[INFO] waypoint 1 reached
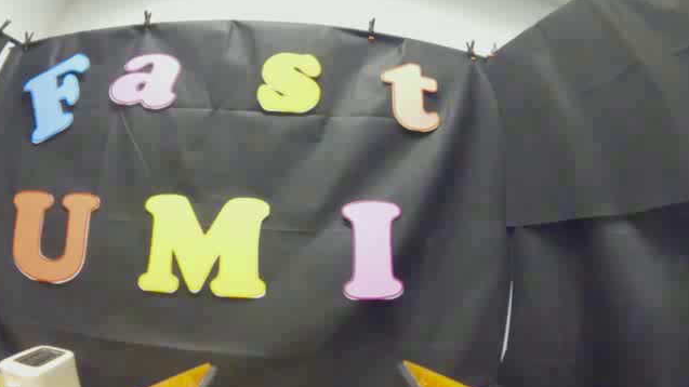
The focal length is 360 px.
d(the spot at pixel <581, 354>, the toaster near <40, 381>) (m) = 1.268
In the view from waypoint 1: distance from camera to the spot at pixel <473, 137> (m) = 1.140
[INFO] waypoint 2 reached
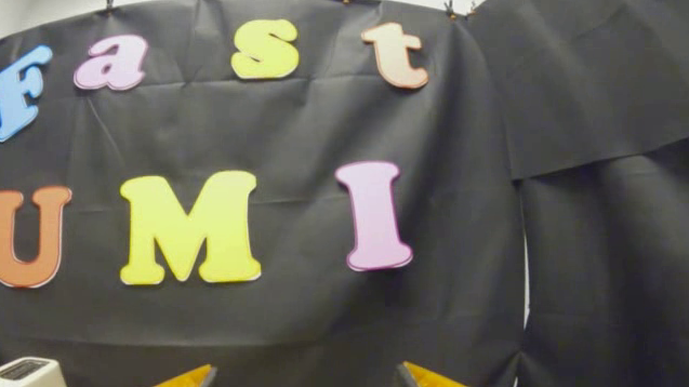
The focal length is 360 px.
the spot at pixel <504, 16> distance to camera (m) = 0.955
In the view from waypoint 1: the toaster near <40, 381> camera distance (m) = 0.412
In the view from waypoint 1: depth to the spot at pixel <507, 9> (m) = 2.055
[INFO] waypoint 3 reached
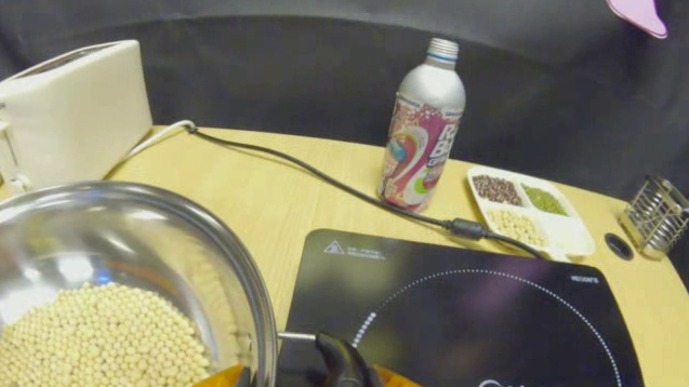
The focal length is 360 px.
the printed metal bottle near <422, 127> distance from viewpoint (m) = 0.320
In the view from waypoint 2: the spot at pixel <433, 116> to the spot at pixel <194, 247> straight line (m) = 0.778
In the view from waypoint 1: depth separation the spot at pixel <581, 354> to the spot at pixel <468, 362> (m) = 0.282
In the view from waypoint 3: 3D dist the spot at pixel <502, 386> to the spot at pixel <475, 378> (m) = 0.020
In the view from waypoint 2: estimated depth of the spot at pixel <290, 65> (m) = 0.979
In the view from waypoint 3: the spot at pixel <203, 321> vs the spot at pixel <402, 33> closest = spot at pixel <203, 321>
